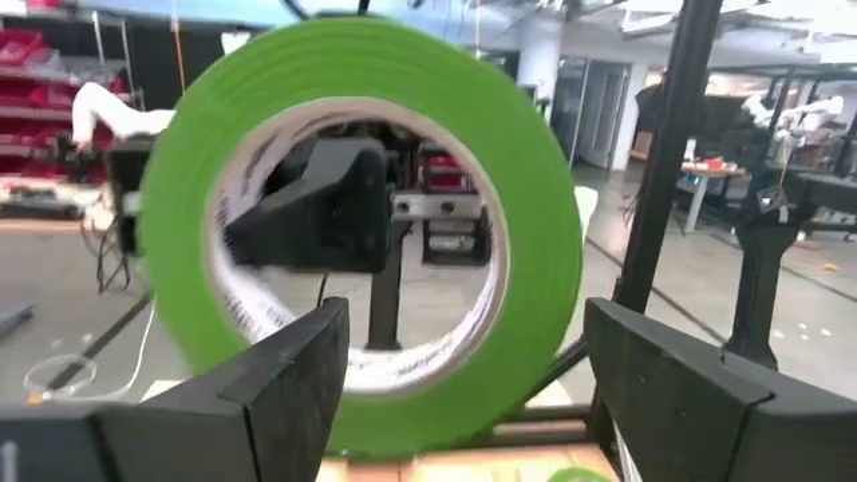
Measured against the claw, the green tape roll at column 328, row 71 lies left.
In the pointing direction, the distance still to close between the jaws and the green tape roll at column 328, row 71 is 0.7 in.
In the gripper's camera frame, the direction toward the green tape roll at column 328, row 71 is up.
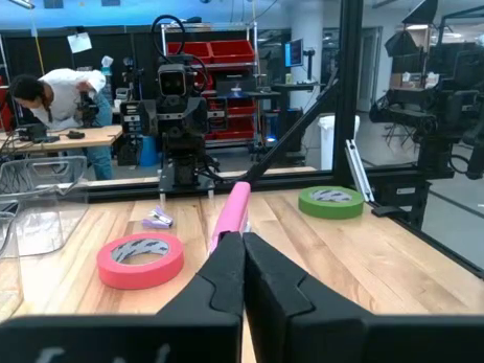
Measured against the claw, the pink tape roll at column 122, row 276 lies left.
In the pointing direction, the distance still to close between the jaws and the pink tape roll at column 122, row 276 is 10.7 in.
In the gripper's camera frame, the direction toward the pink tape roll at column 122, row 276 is down.
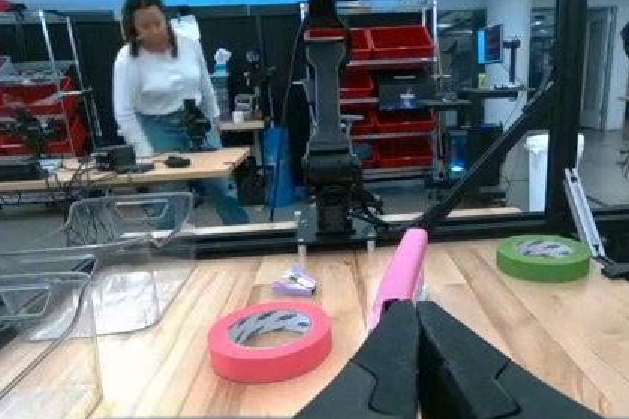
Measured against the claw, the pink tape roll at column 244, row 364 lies left.
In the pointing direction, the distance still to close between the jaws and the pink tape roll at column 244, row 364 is 10.7 in.
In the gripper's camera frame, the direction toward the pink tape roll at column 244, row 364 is down.
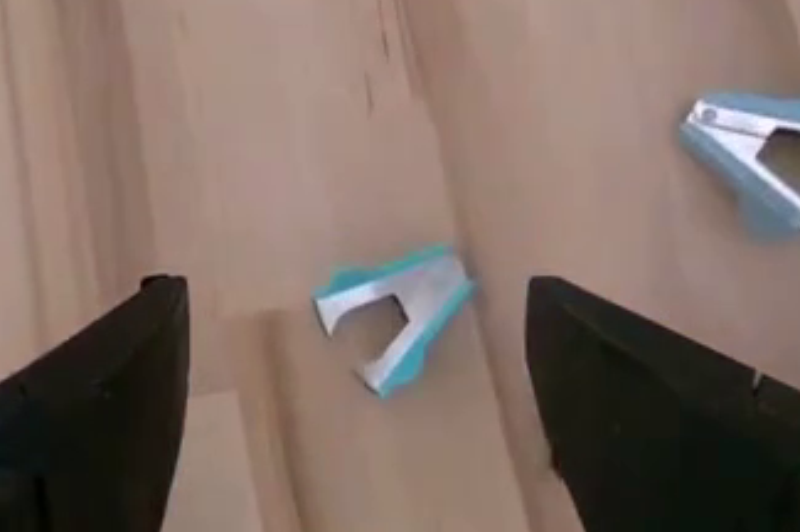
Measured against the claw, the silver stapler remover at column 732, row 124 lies right.
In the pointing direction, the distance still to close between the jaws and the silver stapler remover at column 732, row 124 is 6.8 in.
